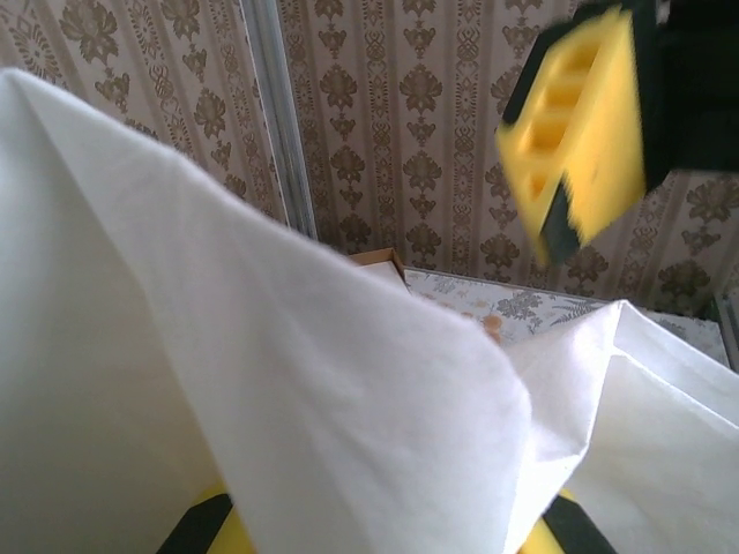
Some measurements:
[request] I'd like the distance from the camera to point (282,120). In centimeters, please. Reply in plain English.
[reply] Along the camera's viewing axis, point (282,120) is 79.5 cm out.
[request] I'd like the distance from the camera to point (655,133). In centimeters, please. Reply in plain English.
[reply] Along the camera's viewing axis, point (655,133) is 13.7 cm out.
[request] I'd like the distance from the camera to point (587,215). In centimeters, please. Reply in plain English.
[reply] Along the camera's viewing axis, point (587,215) is 11.8 cm out.
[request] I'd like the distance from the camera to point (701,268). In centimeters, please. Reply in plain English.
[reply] Along the camera's viewing axis, point (701,268) is 66.9 cm out.
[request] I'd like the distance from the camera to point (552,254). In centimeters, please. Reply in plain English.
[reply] Along the camera's viewing axis, point (552,254) is 11.0 cm out.
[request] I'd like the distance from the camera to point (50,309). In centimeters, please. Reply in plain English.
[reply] Along the camera's viewing axis, point (50,309) is 13.8 cm out.
